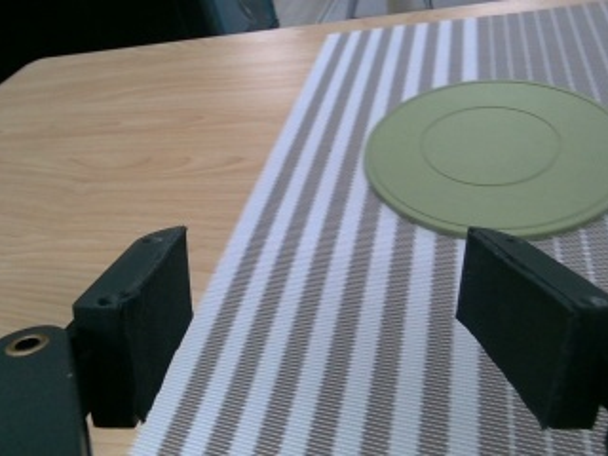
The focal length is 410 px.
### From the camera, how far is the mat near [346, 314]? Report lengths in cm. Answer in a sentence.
From the lens, the mat near [346, 314] is about 21.6 centimetres away.

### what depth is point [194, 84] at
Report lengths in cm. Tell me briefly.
The depth of point [194, 84] is 44.5 centimetres.

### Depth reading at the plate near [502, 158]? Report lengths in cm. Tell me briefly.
The depth at the plate near [502, 158] is 26.2 centimetres.

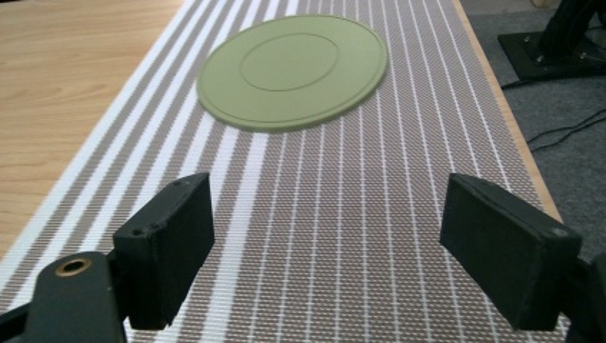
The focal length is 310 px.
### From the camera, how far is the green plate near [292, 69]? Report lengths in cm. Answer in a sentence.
From the lens, the green plate near [292, 69] is about 25.4 centimetres away.

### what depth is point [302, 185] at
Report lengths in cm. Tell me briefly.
The depth of point [302, 185] is 18.6 centimetres.

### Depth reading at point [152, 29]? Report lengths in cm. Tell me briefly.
The depth at point [152, 29] is 35.4 centimetres.

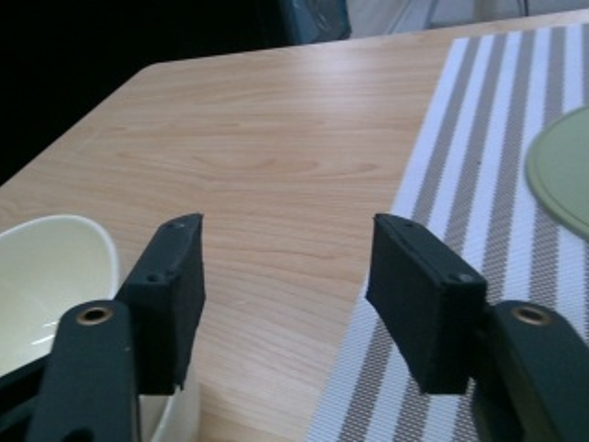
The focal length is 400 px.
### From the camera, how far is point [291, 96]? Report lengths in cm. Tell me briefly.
From the lens, point [291, 96] is about 44.1 centimetres away.

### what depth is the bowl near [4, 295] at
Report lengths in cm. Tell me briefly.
The depth of the bowl near [4, 295] is 17.7 centimetres.

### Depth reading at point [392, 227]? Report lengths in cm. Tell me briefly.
The depth at point [392, 227] is 9.3 centimetres.

